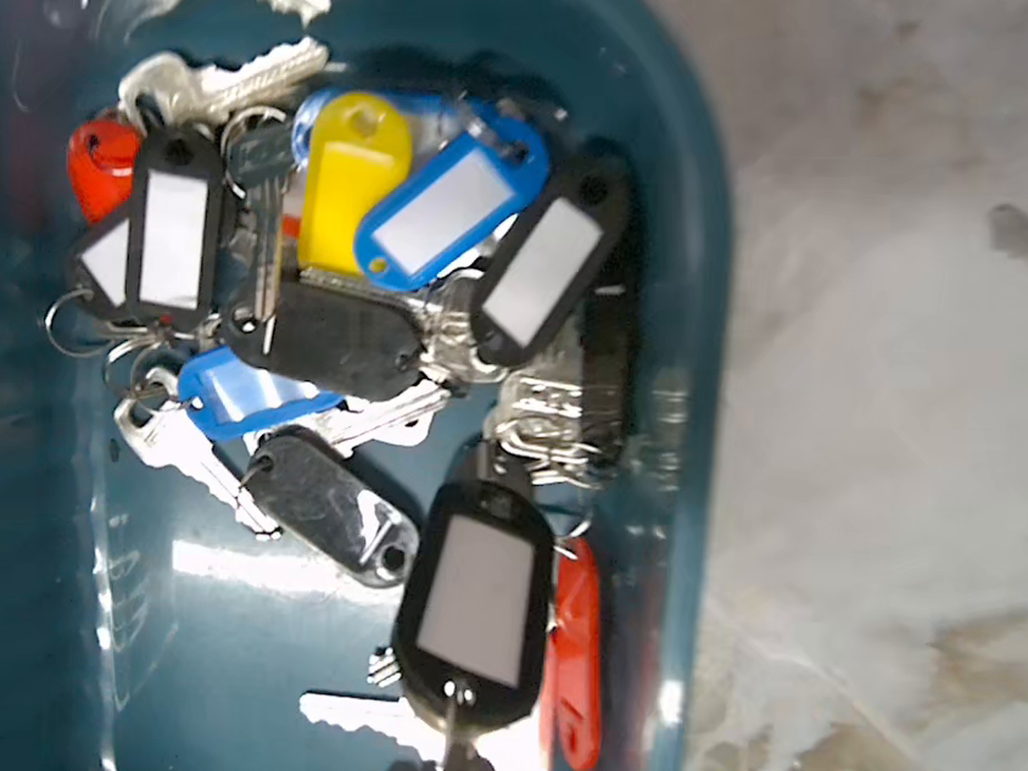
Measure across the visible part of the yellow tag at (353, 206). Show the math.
Physical size ~ 3.8 cm
Edges: (345, 271), (368, 92)
Size in the image = sqrt((368 - 345)**2 + (271 - 92)**2) = 180 px
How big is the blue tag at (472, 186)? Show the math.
Physical size ~ 4.9 cm
Edges: (372, 281), (535, 128)
Size in the image = sqrt((535 - 372)**2 + (281 - 128)**2) = 224 px
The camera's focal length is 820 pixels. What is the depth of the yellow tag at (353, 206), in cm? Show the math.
Depth = focal length * physical size / size in the image = 820 * 3.8 / 180 = 17.3 cm
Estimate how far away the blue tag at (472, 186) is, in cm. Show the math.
Depth = focal length * physical size / size in the image = 820 * 4.9 / 224 = 17.9 cm
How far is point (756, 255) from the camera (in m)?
0.188
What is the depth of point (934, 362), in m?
0.185
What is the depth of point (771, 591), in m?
0.200
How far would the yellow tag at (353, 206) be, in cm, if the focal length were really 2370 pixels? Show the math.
Depth = focal length * physical size / size in the image = 2370 * 3.8 / 180 = 50.0 cm
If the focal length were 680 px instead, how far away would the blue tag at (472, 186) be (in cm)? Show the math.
Depth = focal length * physical size / size in the image = 680 * 4.9 / 224 = 14.9 cm
